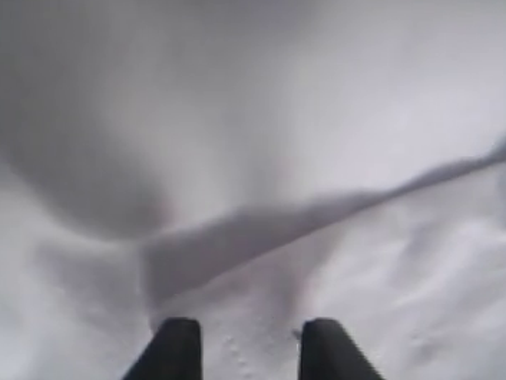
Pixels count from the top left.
Is 90 mm more than the distance from the fingertips to the cloth near (70, 66)? Yes or no?
Yes
